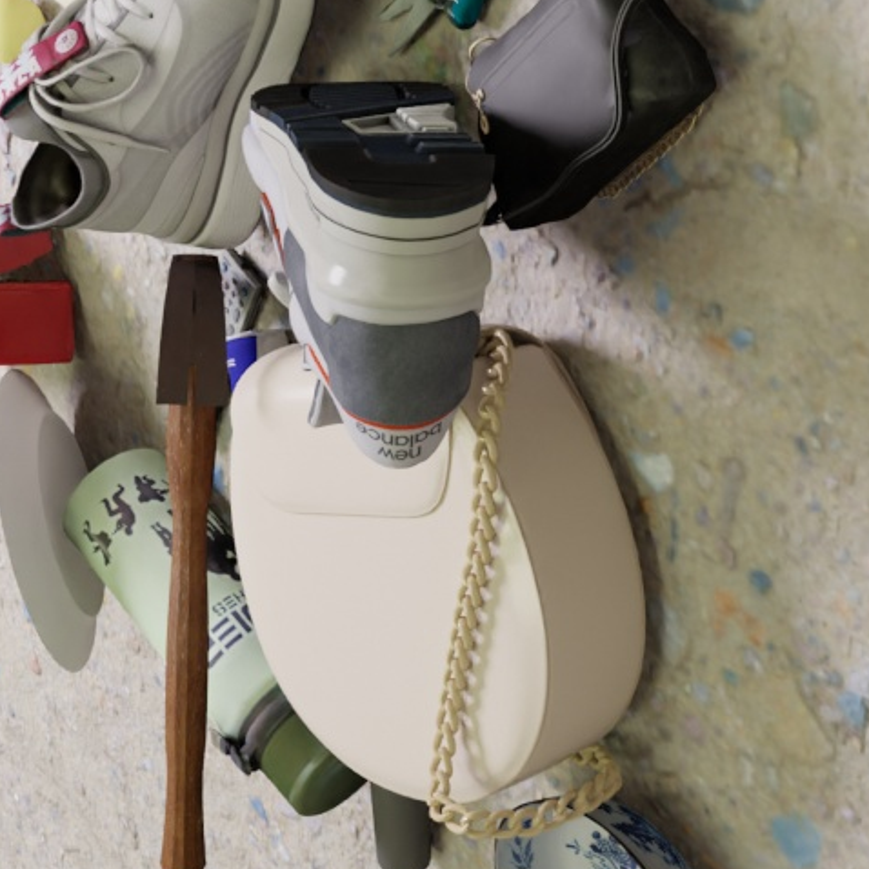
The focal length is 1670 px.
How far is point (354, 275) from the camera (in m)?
0.60
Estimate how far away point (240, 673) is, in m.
0.89
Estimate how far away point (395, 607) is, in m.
0.70
